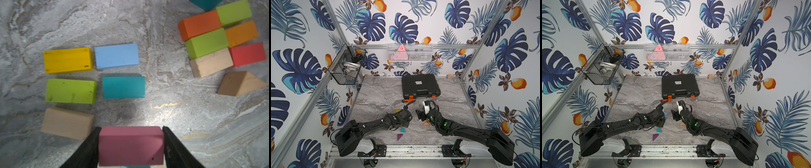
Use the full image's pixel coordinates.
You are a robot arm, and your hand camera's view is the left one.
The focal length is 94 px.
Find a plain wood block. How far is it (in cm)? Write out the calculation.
Location: (67, 122)
Edge pixels: (44, 118), (91, 128)
Size in the image = √((91 - 44)² + (128 - 118)²) = 48 px
Real size ≈ 6.1 cm
Distance from the camera = focal length × real size / size in the image = 94 × 6.1 / 48 = 11.9 cm
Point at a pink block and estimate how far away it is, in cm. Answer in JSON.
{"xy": [131, 145], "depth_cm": 8.3}
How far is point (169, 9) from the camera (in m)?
0.157
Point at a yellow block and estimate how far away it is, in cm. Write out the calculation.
Location: (67, 60)
Edge pixels: (67, 49), (69, 72)
Size in the image = √((69 - 67)² + (72 - 49)²) = 23 px
Real size ≈ 3.0 cm
Distance from the camera = focal length × real size / size in the image = 94 × 3.0 / 23 = 12.3 cm
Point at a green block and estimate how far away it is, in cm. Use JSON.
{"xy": [70, 91], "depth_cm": 12.6}
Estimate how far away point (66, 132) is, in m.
0.124
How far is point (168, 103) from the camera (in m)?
0.151
